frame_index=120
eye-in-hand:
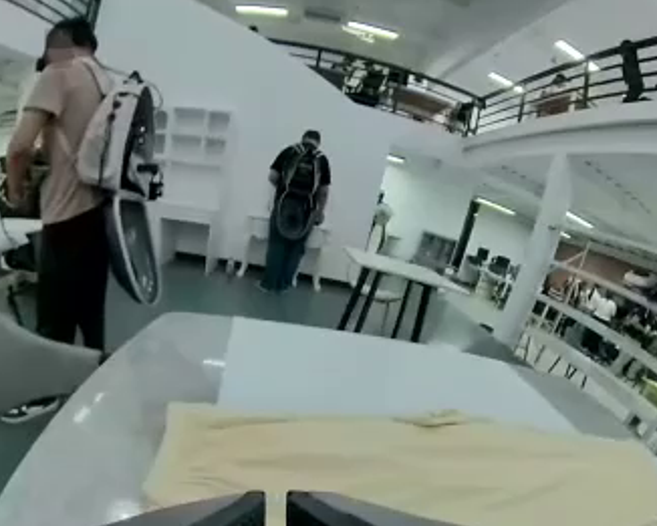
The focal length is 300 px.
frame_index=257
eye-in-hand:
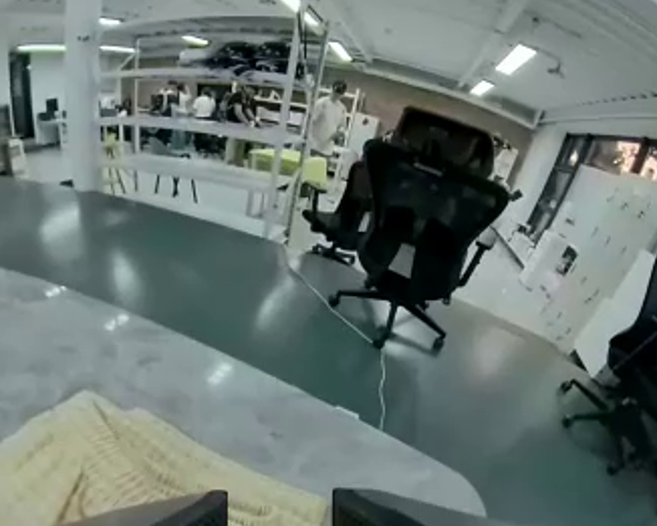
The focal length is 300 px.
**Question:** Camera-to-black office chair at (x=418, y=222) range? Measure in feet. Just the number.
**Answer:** 4.0

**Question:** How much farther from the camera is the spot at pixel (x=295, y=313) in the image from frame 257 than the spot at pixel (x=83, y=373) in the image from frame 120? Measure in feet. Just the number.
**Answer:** 3.7

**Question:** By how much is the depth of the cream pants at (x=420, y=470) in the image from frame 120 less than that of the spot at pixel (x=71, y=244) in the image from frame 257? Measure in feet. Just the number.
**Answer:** 4.7

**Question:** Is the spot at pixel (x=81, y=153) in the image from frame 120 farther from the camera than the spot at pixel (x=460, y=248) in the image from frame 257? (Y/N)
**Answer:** N

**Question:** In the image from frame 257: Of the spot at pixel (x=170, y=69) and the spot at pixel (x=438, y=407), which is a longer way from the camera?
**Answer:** spot at pixel (x=170, y=69)

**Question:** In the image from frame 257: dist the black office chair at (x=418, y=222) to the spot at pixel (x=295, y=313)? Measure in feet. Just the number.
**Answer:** 2.6

